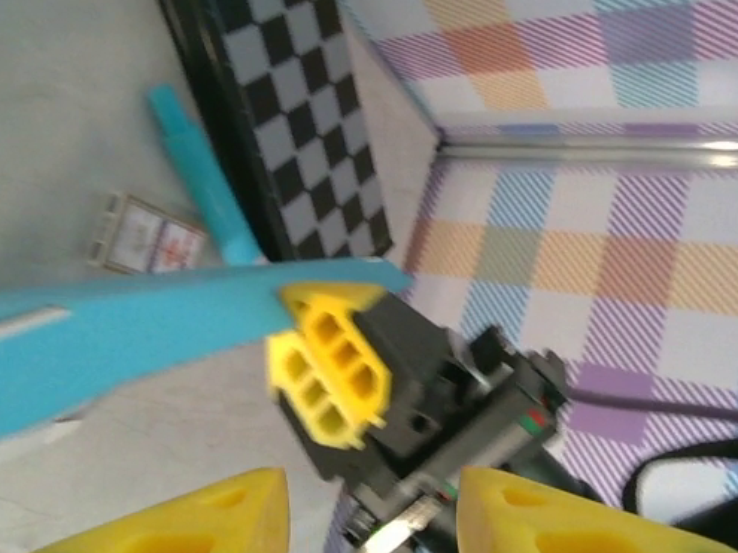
**Question:** Which of these two is further from the camera: the point at (x=732, y=364), the point at (x=428, y=491)?
**Answer:** point at (x=732, y=364)

**Question:** Which of these two is further from the camera: the point at (x=574, y=32), the point at (x=245, y=46)?
**Answer:** point at (x=574, y=32)

**Question:** Which of these two is further from the camera: the point at (x=188, y=303), the point at (x=188, y=157)?
**Answer:** point at (x=188, y=157)

**Question:** Estimate how far from the lens the point at (x=245, y=33) is. Answer in inches. Just the number.
**Answer:** 19.1

